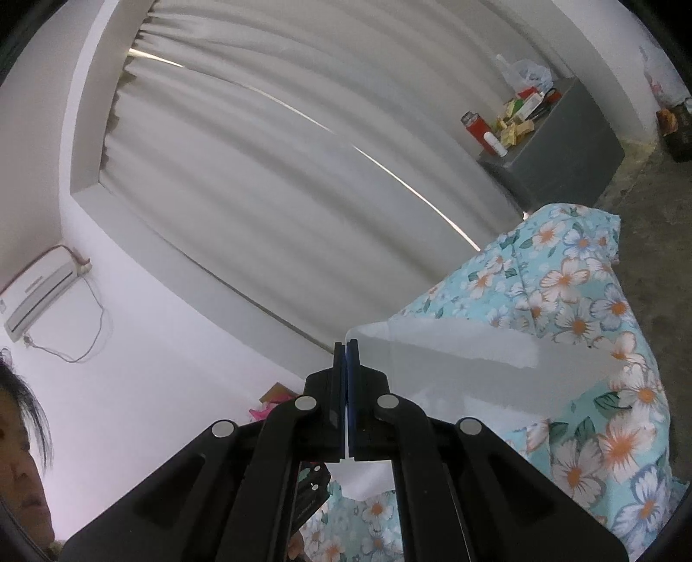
Question: am i right that the spot at pixel [476, 106] is further from camera than the spot at pixel [194, 164]
Answer: No.

Question: Roughly how much farther back than the spot at pixel [554, 239] is the spot at pixel [223, 119] (centimetres)? Number only.
Answer: 67.4

Question: Of the spot at pixel [276, 147] and the spot at pixel [176, 391], is the latter farther from the camera?
Answer: Yes.

Question: For this image, determine the depth of the spot at pixel [363, 232]. (Unit: centimetres) Number only.
Answer: 120.4

